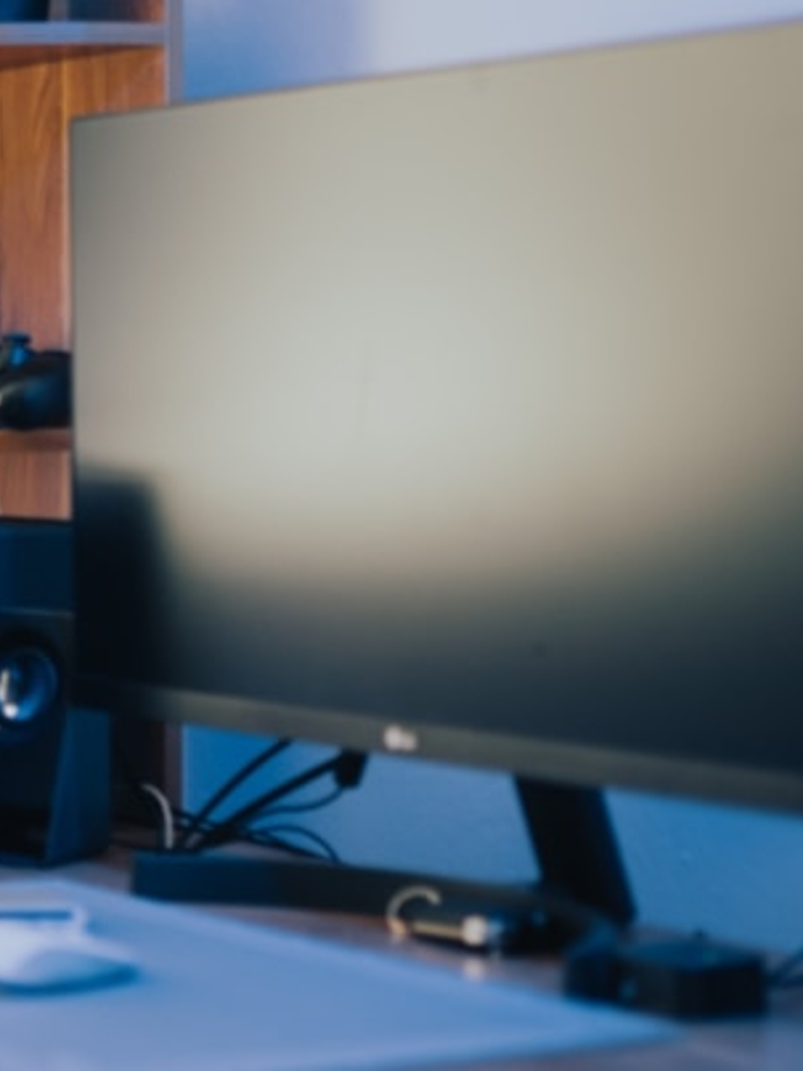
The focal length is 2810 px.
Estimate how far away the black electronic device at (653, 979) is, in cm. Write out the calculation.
Opposite edges: (562, 977), (766, 977)
Physical size ≈ 10.7 cm
Size in pixels = 766 - 562 = 204 px
Distance from the camera = focal length · physical size / size in pixels = 2810 · 10.7 / 204 = 147.4 cm
